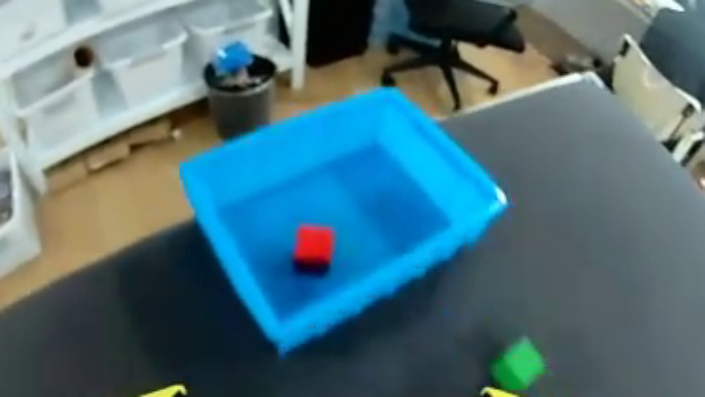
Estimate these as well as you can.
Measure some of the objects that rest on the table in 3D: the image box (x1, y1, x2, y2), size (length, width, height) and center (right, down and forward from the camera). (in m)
- green cube: [491, 338, 546, 393], [0.035, 0.034, 0.029], [0.139, 0.138, 0.292] m

